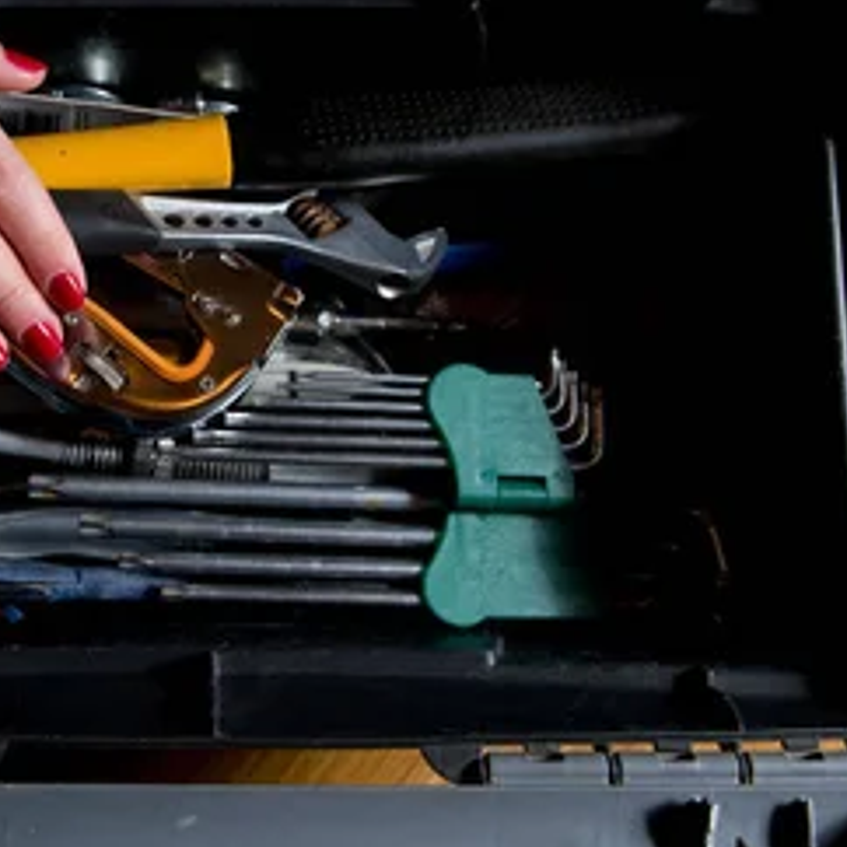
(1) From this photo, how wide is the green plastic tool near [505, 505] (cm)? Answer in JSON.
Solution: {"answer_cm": 3.9}
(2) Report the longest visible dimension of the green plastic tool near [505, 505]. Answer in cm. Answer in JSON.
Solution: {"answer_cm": 7.4}
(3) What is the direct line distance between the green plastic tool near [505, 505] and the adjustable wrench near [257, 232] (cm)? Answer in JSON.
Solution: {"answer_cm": 11.1}
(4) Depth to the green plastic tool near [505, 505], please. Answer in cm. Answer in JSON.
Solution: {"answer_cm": 58.4}
